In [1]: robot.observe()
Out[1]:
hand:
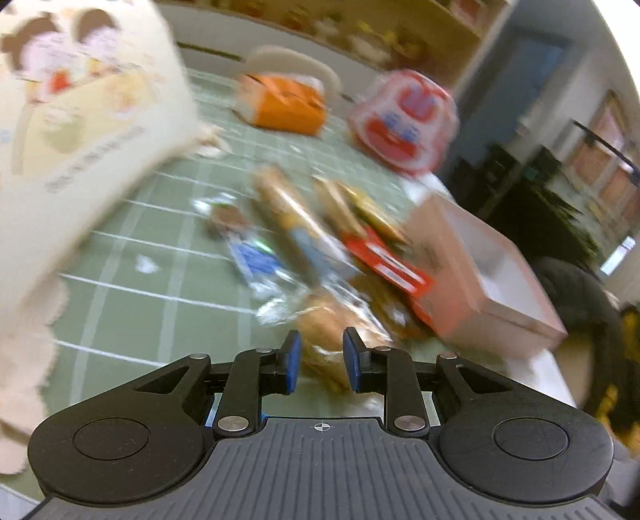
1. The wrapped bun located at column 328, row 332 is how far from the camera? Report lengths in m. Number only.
0.149
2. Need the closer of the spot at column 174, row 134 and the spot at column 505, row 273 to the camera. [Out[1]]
spot at column 174, row 134
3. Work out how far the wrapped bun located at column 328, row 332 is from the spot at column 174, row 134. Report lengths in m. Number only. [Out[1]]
0.256
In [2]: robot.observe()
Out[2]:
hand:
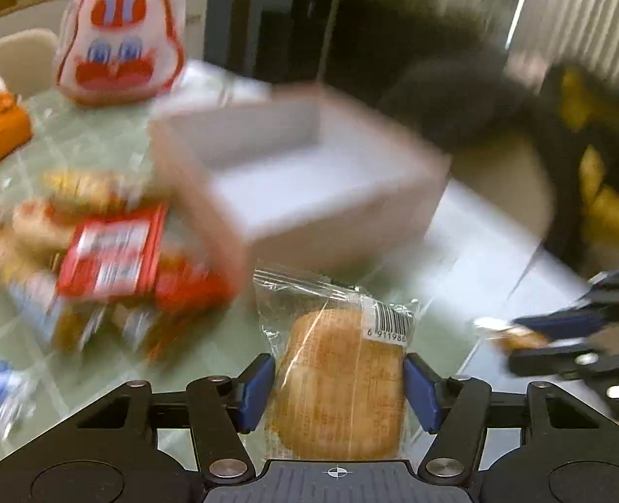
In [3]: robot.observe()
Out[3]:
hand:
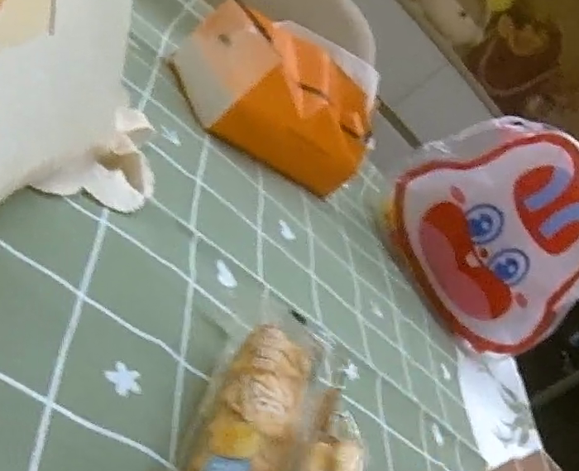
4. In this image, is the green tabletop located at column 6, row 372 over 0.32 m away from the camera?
Nope
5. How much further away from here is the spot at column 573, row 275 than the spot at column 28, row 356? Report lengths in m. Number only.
0.375
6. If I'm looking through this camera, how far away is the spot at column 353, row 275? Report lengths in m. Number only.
0.460
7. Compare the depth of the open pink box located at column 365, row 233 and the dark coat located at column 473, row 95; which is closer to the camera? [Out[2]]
open pink box
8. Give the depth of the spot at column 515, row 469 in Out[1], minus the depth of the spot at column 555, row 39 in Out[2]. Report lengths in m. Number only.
-2.761
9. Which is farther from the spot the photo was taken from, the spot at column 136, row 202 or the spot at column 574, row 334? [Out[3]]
spot at column 574, row 334
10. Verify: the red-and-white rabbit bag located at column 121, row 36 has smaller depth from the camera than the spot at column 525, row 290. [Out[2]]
Nope
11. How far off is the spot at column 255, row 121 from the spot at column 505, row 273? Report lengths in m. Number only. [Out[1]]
0.476
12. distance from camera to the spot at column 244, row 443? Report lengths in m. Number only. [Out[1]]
0.054
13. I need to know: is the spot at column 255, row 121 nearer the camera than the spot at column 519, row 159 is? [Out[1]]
Yep
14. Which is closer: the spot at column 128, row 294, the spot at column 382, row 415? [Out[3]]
spot at column 128, row 294
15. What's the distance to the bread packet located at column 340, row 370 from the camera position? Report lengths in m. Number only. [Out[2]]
0.129
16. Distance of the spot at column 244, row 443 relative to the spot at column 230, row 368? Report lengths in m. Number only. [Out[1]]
0.040
